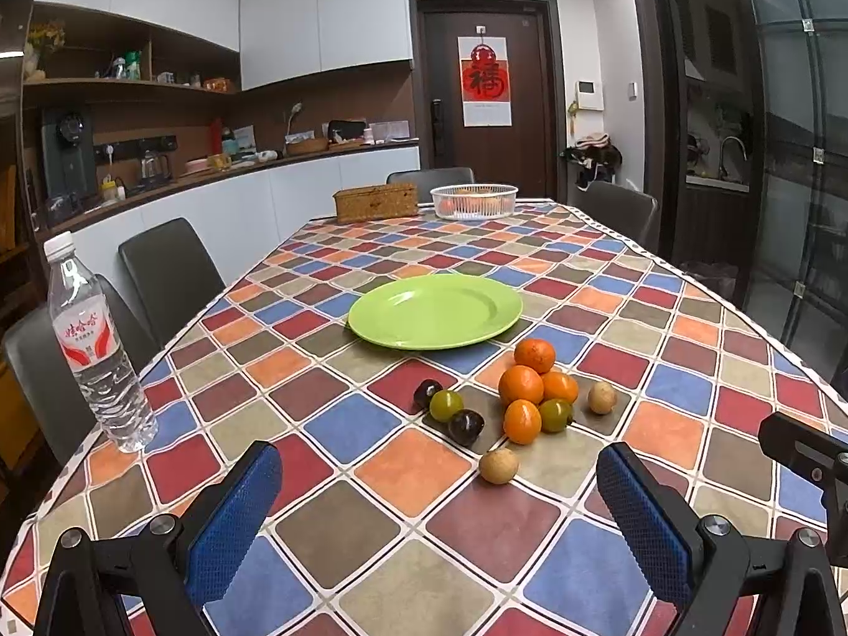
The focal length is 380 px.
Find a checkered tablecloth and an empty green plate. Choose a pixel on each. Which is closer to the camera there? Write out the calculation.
Checkered tablecloth: at (382, 590), depth: about 18.7 cm
Empty green plate: at (435, 310), depth: about 50.8 cm
Comparison: 18.7 < 50.8
Closer: checkered tablecloth
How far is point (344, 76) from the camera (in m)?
1.848
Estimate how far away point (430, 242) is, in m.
0.838
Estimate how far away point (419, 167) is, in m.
2.027
